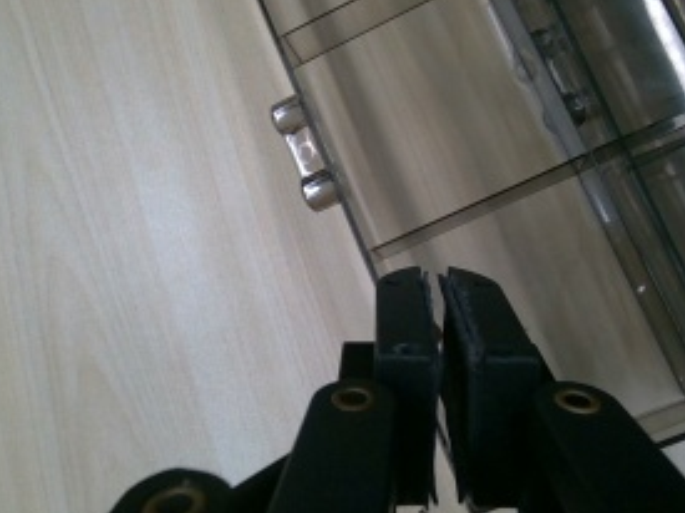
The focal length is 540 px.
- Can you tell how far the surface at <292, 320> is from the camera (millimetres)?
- Approximately 197 mm.
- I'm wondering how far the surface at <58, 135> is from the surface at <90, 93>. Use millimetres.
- Approximately 21 mm.
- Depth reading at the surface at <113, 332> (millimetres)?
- Approximately 204 mm.
